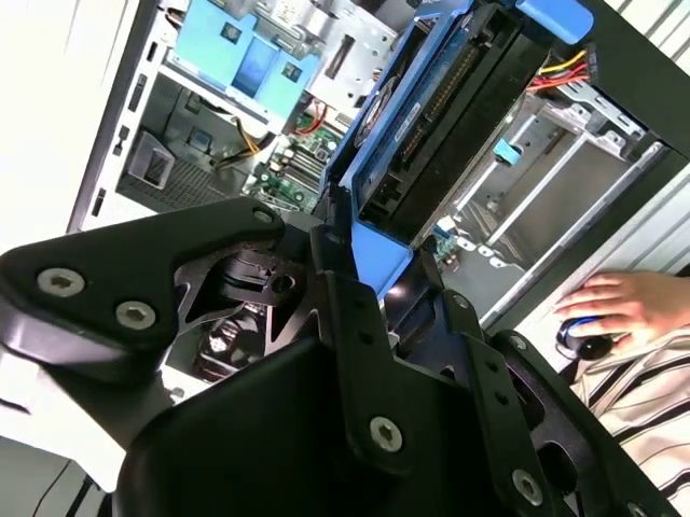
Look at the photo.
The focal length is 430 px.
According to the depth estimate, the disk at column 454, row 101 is 12.7 cm from the camera.
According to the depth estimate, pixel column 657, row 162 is 29.7 cm from the camera.
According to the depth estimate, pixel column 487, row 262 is 44.9 cm from the camera.
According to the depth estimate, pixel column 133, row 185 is 33.9 cm from the camera.
